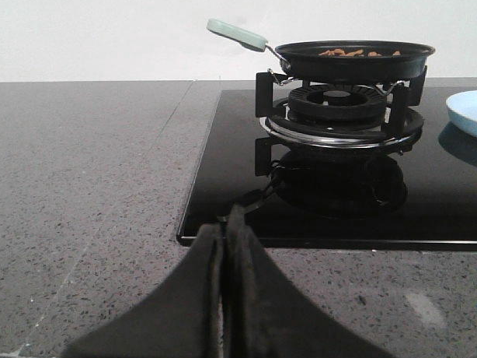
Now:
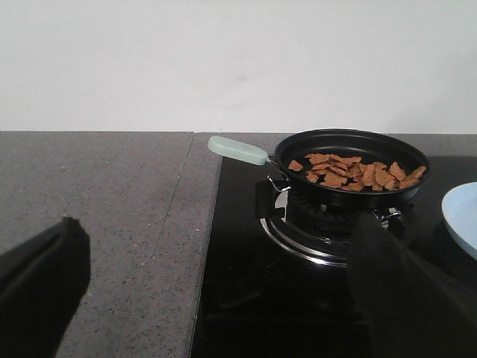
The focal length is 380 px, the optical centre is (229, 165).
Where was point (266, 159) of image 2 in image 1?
[266, 43]
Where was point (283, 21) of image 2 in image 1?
out of view
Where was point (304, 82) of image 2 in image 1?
[302, 22]
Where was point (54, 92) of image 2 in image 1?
[53, 39]
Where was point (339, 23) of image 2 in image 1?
out of view
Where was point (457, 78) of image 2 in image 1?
[455, 16]
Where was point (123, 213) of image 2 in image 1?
[120, 126]
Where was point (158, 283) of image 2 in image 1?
[155, 165]
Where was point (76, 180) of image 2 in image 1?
[73, 108]
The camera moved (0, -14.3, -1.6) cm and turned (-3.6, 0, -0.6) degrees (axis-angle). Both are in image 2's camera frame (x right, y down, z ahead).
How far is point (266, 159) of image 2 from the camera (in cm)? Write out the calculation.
In image 1: (266, 43)
Lens distortion: small
Corrected for the turn = (266, 43) rotated by (3.6, 0, 0.6) degrees = (268, 16)
Disparity in y = 16 - 159 = -143 px
Pixels from centre = 16 - 165 = -149 px
Depth = (focal length * move down - pixels from centre * move ahead) / disparity = (380 * (-14.3) - (-149) * (-1.6)) / (-143) = (-5434 - 238.4) / (-143) = -5672.4 / (-143) = 39.7 cm
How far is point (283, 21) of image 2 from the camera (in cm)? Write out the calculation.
In image 1: out of view, so can't triangulate
Estimated depth: about 61.6 cm
